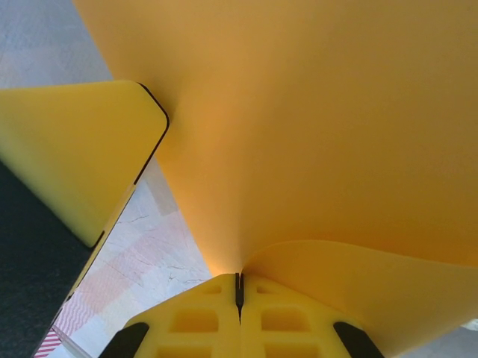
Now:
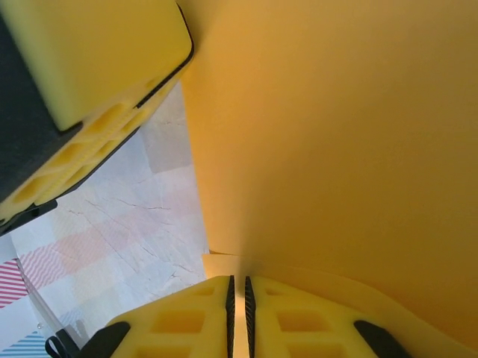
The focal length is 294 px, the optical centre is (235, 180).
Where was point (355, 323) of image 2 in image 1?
on the gripper
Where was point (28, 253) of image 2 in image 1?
hidden
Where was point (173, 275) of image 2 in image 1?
[170, 277]
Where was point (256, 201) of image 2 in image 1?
[208, 184]
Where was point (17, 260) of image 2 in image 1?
hidden
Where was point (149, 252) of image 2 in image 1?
[145, 263]
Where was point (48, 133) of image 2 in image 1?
moved
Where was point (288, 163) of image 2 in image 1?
[220, 143]
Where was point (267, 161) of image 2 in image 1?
[204, 146]
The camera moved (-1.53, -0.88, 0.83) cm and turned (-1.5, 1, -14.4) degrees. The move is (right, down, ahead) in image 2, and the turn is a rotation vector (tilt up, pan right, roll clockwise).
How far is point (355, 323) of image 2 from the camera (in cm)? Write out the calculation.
Match in image 1: it moves with the camera, so can't triangulate
Depth by eye ≈ 6.2 cm
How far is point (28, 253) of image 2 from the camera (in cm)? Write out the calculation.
Match in image 1: hidden, so can't triangulate
Depth by eye ≈ 40.2 cm
